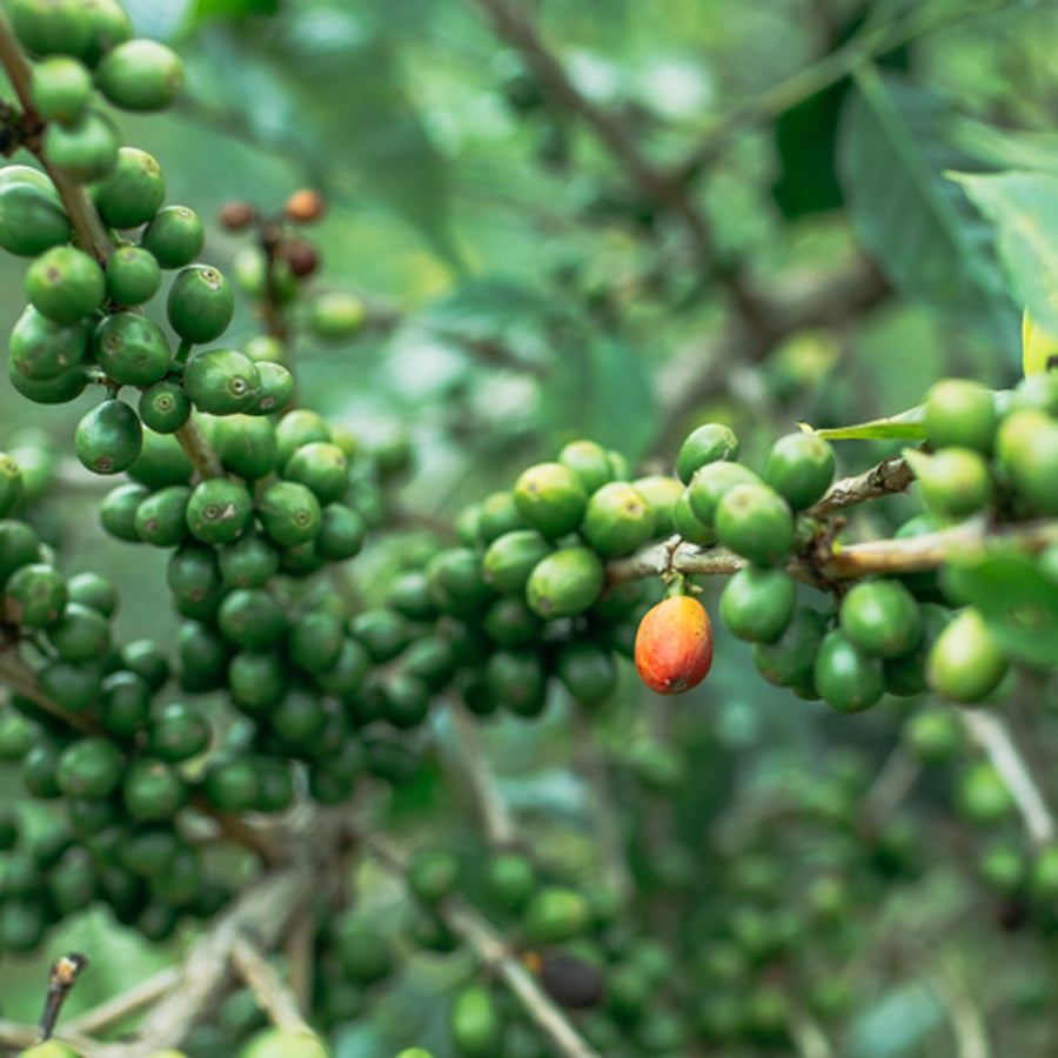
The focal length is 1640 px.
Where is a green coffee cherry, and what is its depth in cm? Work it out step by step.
Pixel: (965, 660)
Endpoints: (959, 701), (975, 608)
Apparent size = sqrt((975 - 959)**2 + (701 - 608)**2) = 94 px
Real size ~ 1.4 cm
Depth = focal length * real size / apparent size = 1640 * 1.4 / 94 = 24.4 cm
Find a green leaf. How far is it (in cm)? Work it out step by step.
Pixel: (918, 203)
Endpoints: (857, 76), (1010, 347)
Apparent size = sqrt((1010 - 857)**2 + (347 - 76)**2) = 311 px
Real size ~ 8.2 cm
Depth = focal length * real size / apparent size = 1640 * 8.2 / 311 = 43.2 cm
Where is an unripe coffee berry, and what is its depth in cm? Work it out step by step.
Pixel: (200, 303)
Endpoints: (198, 265), (201, 341)
Apparent size = sqrt((201 - 198)**2 + (341 - 265)**2) = 76 px
Real size ~ 1.3 cm
Depth = focal length * real size / apparent size = 1640 * 1.3 / 76 = 28.1 cm
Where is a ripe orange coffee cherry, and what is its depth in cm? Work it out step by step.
Pixel: (674, 645)
Endpoints: (664, 694), (683, 595)
Apparent size = sqrt((683 - 664)**2 + (694 - 595)**2) = 101 px
Real size ~ 1.7 cm
Depth = focal length * real size / apparent size = 1640 * 1.7 / 101 = 27.6 cm
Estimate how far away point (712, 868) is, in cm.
54.0
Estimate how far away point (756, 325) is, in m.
0.582
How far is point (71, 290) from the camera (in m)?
0.254
